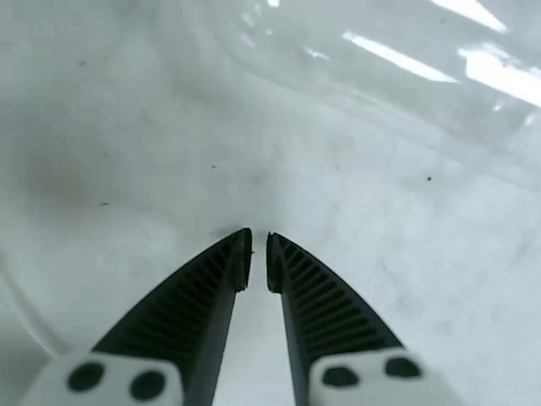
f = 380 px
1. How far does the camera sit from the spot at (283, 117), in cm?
11.4 cm
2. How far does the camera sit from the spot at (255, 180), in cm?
12.2 cm
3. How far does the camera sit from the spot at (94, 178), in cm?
12.4 cm
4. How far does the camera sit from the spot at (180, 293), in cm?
10.1 cm
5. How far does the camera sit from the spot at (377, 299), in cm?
13.9 cm
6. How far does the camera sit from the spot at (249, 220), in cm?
12.8 cm
